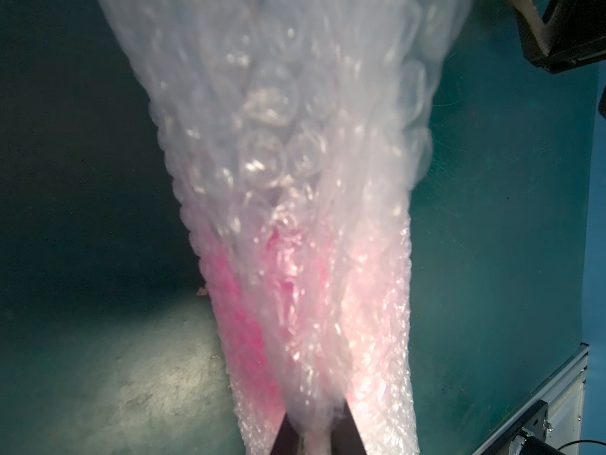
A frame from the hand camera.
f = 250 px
**Question:** Is the spot at (573,314) or is the spot at (463,371) the farther one from the camera?
**Answer:** spot at (573,314)

**Question:** Is the spot at (175,314) or is the spot at (580,304) the farther one from the camera?
**Answer:** spot at (580,304)

**Question:** Is the spot at (502,74) or is the spot at (491,438) the farther one from the camera?
**Answer:** spot at (491,438)

**Question:** Estimate the real-world distance between the spot at (463,371) and the spot at (502,74). I need it in mm. Leave out the unit.
**Answer:** 298

**Question:** What's the z-distance of the spot at (129,193) from the camera? I need it in mm. Leave out the unit.
**Answer:** 126

